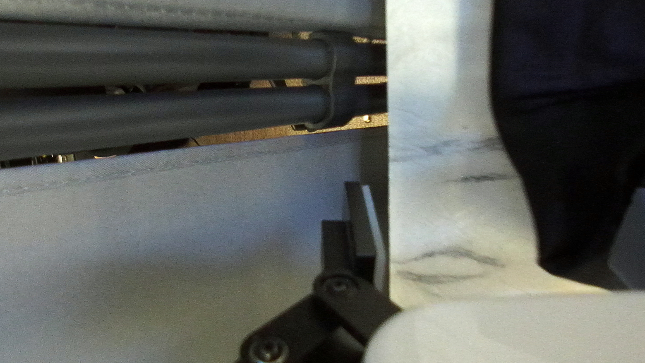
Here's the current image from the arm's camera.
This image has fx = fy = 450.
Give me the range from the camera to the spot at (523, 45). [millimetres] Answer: 181 mm
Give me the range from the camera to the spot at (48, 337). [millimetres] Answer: 155 mm
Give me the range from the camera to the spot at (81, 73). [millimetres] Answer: 147 mm
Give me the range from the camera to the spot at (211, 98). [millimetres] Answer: 187 mm
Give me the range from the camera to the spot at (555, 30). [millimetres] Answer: 176 mm
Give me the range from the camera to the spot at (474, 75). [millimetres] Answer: 206 mm
